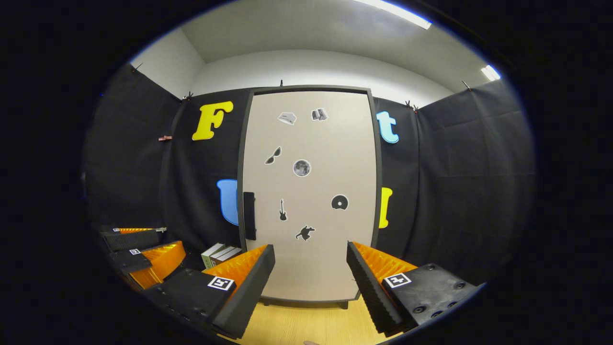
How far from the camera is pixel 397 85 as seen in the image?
0.98 m

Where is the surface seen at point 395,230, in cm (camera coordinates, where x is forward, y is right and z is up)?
(81.4, 56.4, -39.4)

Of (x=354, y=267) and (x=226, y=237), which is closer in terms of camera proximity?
(x=354, y=267)

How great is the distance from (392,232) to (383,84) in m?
1.30

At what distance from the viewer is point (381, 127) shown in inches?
33.14

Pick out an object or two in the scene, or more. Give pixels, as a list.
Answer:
- light wooden worktop (297,326)

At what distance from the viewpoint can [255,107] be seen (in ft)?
1.30

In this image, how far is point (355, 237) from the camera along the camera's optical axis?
1.175 feet

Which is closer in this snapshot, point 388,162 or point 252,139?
point 252,139

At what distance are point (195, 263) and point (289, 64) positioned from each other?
190.5 centimetres

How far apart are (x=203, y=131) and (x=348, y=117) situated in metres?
0.91

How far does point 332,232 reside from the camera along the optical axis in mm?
361

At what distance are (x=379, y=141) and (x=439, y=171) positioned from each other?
668 millimetres

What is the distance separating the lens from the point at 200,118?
2.657 ft

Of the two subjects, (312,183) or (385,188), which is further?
(385,188)

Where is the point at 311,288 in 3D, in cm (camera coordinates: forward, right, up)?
(34.8, 1.3, -38.1)

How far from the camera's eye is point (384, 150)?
0.83 metres

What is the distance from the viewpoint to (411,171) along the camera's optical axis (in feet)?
2.69
